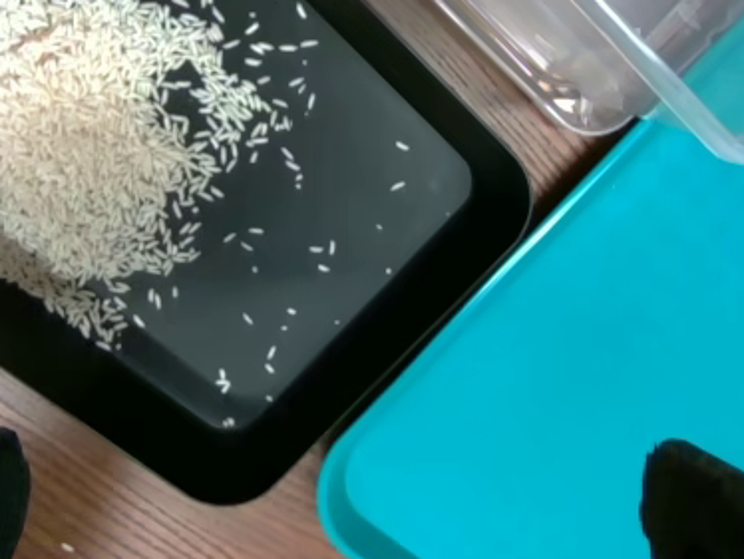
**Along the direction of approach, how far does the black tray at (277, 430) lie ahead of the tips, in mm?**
152 mm.

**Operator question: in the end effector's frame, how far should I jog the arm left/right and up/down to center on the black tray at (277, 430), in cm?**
Go 2.7 cm left and 13.5 cm down.

